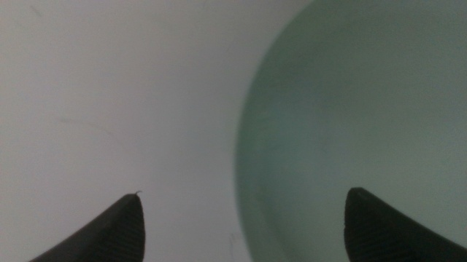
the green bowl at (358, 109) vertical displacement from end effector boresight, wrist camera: 2.0 cm up
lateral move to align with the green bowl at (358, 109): 5.7 cm right
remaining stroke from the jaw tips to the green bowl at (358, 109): 5.6 cm
